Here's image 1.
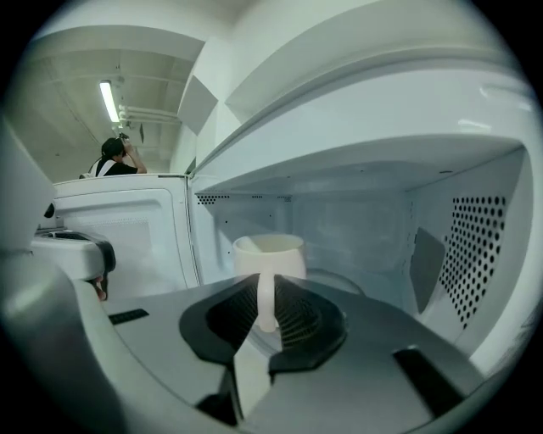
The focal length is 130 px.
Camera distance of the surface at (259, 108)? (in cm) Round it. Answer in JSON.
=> {"value_cm": 56}
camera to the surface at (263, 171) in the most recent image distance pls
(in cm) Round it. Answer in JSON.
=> {"value_cm": 8}
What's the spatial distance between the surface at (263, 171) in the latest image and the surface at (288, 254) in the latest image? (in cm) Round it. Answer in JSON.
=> {"value_cm": 8}
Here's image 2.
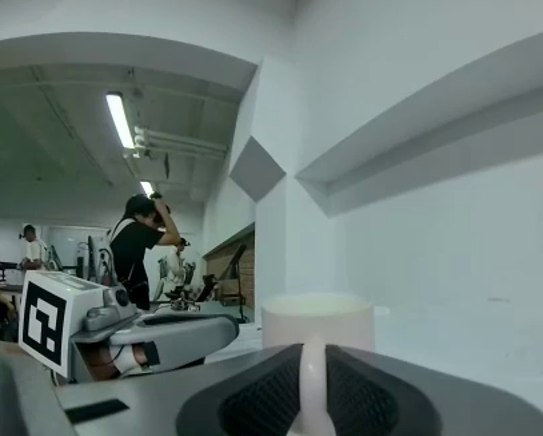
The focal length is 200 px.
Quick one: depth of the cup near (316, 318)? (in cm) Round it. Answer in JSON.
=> {"value_cm": 10}
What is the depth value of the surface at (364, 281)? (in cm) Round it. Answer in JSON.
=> {"value_cm": 59}
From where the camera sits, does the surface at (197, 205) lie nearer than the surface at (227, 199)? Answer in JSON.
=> {"value": false}
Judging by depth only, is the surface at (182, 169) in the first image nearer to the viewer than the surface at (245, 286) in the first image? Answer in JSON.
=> {"value": false}
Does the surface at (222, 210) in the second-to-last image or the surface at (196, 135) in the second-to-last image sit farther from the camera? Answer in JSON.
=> {"value": "surface at (196, 135) in the second-to-last image"}
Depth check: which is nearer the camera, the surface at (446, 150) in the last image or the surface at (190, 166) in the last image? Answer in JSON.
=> {"value": "surface at (446, 150) in the last image"}
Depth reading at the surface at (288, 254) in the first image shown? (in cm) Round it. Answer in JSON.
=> {"value_cm": 11}
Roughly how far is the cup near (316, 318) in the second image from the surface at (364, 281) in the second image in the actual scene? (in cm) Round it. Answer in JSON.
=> {"value_cm": 58}
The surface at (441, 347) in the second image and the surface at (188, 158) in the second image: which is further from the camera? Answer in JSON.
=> {"value": "surface at (188, 158) in the second image"}
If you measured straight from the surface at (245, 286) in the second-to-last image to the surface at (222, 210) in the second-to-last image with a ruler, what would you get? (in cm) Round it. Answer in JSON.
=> {"value_cm": 17}
